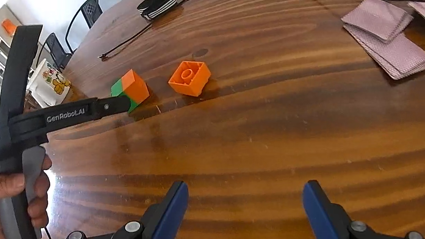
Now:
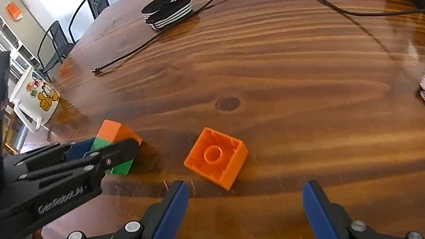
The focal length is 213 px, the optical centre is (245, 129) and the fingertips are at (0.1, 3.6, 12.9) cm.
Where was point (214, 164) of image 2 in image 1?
[187, 78]
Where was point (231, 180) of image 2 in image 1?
[198, 88]
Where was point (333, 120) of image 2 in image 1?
[269, 49]
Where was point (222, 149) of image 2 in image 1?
[192, 70]
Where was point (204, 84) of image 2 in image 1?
[184, 45]
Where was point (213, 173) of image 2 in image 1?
[186, 82]
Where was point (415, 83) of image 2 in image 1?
[340, 20]
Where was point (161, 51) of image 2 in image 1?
[154, 33]
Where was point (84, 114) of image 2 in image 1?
[93, 89]
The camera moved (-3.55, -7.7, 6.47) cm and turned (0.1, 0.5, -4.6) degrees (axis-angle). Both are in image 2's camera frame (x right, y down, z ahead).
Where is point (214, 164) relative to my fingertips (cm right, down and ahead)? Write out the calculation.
Match in image 1: (187, 78)
Lens distortion: small
With the camera's turn undone = (187, 78) rotated by (-0.1, -0.5, 4.6) degrees = (189, 74)
Parallax in y = 74 - 164 = -90 px
Pixels from centre = 74 - 129 = -55 px
Depth = (focal length * move down - pixels from centre * move ahead) / parallax = (213 * (-7.7) - (-55) * 6.47) / (-90) = (-1640.1 - (-355.85)) / (-90) = -1284.25 / (-90) = 14.3 cm
Right of the camera = (x - centre x) * depth / focal length = (214 - 245) * 14.3 / 213 = -2.1 cm
Down from the camera = (y - centre y) * depth / focal length = (164 - 129) * 14.3 / 213 = 2.3 cm
Offset = (right, down, depth) - fingertips = (-2.1, 2.3, 14.3) - (0.1, 3.6, 12.9) = (-2.2, -1.3, 1.4) cm
Between the fingers? no
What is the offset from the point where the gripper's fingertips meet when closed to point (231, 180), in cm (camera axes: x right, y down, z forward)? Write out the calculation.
Match in image 1: (198, 88)
Lens distortion: small
With the camera's turn undone = (198, 88) rotated by (-0.1, -0.5, 4.6) degrees = (199, 85)
Parallax in y = 85 - 180 = -95 px
Pixels from centre = 85 - 129 = -44 px
Depth = (focal length * move down - pixels from centre * move ahead) / parallax = (213 * (-7.7) - (-44) * 6.47) / (-95) = (-1640.1 - (-284.68)) / (-95) = -1355.42 / (-95) = 14.3 cm
Right of the camera = (x - centre x) * depth / focal length = (231 - 245) * 14.3 / 213 = -0.9 cm
Down from the camera = (y - centre y) * depth / focal length = (180 - 129) * 14.3 / 213 = 3.4 cm
Offset = (right, down, depth) - fingertips = (-0.9, 3.4, 14.3) - (0.1, 3.6, 12.9) = (-1.0, -0.2, 1.4) cm
Between the fingers? maybe
